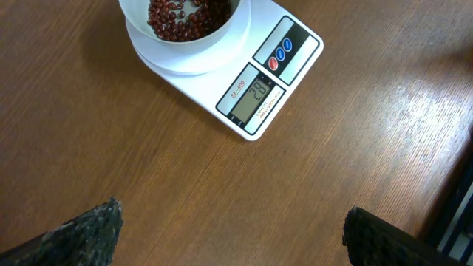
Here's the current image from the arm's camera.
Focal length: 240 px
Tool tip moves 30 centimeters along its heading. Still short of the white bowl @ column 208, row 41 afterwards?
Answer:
no
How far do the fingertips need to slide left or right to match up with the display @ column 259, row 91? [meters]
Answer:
0.026 meters right
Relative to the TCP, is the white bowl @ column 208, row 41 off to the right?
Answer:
no
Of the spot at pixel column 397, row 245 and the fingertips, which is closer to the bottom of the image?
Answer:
the spot at pixel column 397, row 245
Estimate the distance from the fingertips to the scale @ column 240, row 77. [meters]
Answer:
0.210 meters
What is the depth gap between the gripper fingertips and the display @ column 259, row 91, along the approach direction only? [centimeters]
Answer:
20.4 centimeters
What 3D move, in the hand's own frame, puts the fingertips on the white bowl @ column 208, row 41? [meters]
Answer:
0.029 meters left, 0.049 meters up, 0.184 meters forward
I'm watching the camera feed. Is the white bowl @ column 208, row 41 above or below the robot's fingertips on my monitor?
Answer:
above
